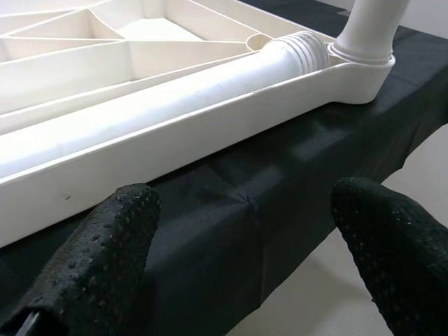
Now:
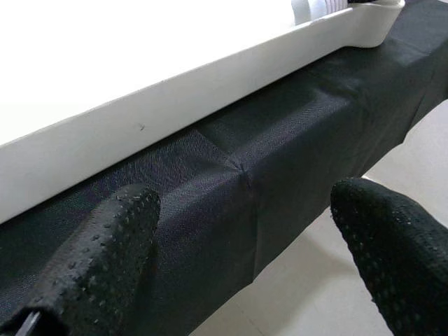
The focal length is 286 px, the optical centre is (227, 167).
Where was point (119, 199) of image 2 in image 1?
on the gripper
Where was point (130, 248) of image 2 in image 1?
on the gripper
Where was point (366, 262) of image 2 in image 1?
on the gripper
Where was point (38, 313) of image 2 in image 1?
on the gripper
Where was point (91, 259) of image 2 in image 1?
on the gripper
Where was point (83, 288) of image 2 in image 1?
on the gripper
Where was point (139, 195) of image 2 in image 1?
on the gripper
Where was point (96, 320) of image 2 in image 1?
on the gripper
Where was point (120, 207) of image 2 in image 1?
on the gripper
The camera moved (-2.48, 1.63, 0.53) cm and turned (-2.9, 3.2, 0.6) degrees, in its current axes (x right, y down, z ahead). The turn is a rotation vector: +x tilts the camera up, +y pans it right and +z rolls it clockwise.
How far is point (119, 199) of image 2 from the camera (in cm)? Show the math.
Same point in image 1: it moves with the camera, so can't triangulate
Depth ≈ 8.0 cm
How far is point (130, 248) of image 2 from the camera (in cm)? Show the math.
Same point in image 1: it moves with the camera, so can't triangulate
Depth ≈ 7.3 cm
